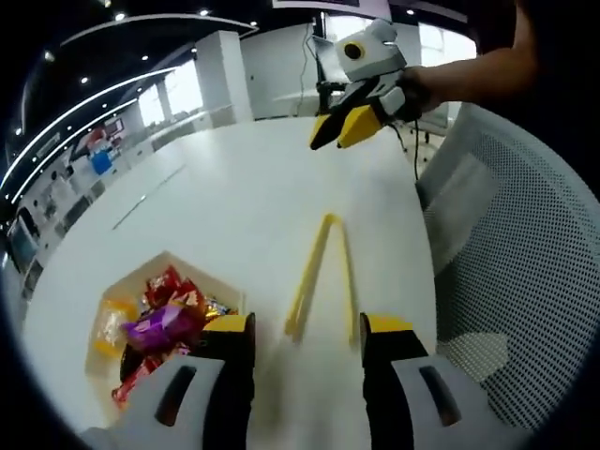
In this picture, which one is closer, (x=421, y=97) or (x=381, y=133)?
(x=421, y=97)

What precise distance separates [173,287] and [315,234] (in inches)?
6.45

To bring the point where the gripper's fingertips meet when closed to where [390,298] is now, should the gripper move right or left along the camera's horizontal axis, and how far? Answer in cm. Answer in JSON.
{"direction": "right", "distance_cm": 7.5}

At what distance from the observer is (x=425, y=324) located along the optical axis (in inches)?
5.08

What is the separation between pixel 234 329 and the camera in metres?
0.087

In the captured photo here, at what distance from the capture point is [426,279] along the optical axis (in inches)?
6.32

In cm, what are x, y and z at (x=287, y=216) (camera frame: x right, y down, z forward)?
(-2.4, -1.6, 25.2)

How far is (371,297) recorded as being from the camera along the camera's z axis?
0.517ft

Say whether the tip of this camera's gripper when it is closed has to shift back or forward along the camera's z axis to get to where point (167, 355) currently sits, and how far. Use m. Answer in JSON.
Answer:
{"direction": "back", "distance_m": 0.022}

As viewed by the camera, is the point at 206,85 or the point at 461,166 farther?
the point at 206,85

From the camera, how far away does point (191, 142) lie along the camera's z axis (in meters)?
0.720

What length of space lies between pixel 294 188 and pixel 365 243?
146 mm

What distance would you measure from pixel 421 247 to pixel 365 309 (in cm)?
9.8

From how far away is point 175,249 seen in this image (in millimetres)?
224

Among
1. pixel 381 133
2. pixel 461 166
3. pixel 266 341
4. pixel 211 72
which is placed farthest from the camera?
pixel 211 72

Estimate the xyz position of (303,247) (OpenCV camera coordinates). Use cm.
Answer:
(-0.3, 2.0, 20.9)

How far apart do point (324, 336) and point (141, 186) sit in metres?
0.654

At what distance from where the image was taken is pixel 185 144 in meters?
0.726

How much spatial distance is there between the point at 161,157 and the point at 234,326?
36.11 inches

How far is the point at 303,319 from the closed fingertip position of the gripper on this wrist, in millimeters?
34

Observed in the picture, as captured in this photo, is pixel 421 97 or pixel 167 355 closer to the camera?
pixel 167 355

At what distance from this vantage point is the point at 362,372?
0.111 meters

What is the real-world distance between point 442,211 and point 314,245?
0.189m

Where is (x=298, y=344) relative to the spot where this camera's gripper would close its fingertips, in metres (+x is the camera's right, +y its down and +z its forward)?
(-0.004, 0.038, 0.010)

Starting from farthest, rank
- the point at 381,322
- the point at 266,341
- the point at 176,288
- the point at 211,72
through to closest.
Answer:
the point at 211,72 > the point at 176,288 > the point at 266,341 > the point at 381,322

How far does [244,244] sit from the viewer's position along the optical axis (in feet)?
0.726

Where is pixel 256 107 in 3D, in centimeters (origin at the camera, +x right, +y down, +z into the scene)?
(-125.1, -303.1, 416.5)
